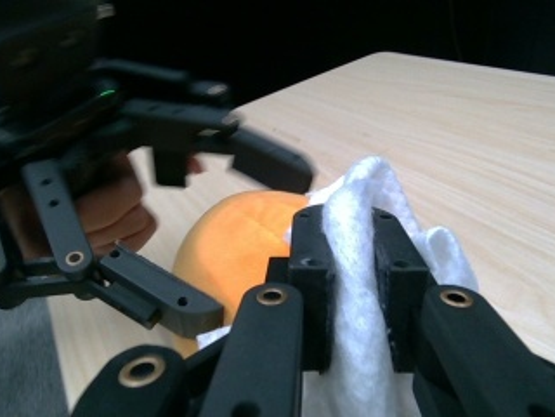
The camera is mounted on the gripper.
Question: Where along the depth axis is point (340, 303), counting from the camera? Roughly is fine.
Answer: ~8 cm

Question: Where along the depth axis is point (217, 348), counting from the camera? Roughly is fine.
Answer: ~7 cm

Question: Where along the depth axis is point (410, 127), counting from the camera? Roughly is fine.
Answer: ~42 cm

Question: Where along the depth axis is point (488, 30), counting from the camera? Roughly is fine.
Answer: ~140 cm

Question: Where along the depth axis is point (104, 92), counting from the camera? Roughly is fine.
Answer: ~17 cm

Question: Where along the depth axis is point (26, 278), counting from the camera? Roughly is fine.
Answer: ~12 cm

